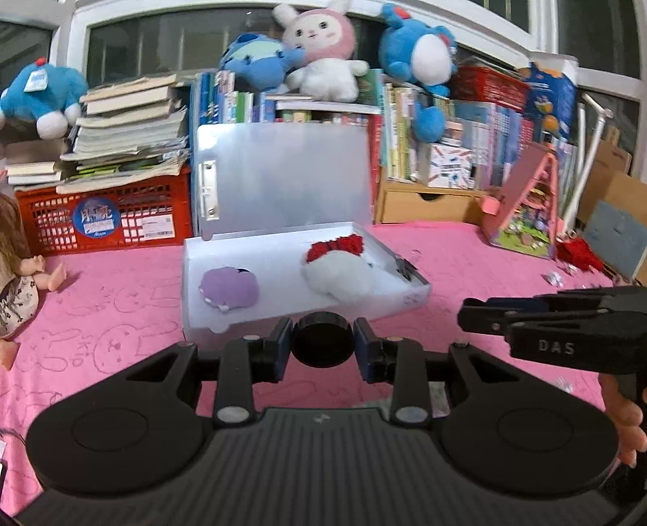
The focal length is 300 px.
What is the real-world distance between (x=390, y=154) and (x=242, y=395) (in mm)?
645

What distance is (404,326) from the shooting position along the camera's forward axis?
348 mm

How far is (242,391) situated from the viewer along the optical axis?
0.07 metres

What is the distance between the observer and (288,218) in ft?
1.71

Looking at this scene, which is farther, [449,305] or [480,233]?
[480,233]

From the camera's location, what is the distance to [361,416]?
0.06m

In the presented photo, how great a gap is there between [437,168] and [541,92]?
1.681 ft

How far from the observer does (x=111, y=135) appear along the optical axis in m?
0.38

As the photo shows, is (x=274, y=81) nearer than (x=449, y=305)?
No

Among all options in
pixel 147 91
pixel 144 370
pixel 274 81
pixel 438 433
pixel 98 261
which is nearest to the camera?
pixel 438 433

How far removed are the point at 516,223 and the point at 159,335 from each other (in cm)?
68.3

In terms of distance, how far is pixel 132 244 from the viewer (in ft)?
1.54

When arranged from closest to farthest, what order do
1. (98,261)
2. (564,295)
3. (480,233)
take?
1. (564,295)
2. (98,261)
3. (480,233)

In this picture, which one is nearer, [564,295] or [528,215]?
[564,295]

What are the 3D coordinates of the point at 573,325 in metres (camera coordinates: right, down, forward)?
(0.129, 0.036, 0.113)

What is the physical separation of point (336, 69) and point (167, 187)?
0.40 m

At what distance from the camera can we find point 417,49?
52.0 centimetres

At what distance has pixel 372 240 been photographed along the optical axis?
0.50 meters

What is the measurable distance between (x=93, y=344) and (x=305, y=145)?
0.45 metres

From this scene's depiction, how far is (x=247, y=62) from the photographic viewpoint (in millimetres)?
469

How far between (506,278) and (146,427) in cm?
55.8

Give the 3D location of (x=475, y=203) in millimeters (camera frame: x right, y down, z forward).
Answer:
(368, -125, 661)

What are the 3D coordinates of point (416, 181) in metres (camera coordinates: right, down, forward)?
(0.212, -0.167, 0.658)
